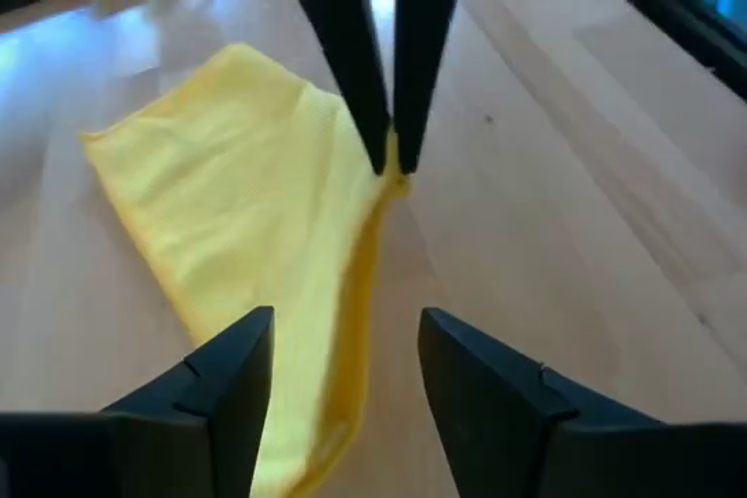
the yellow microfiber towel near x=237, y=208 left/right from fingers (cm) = 5.4 left
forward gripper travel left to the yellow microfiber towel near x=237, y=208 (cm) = 16.1
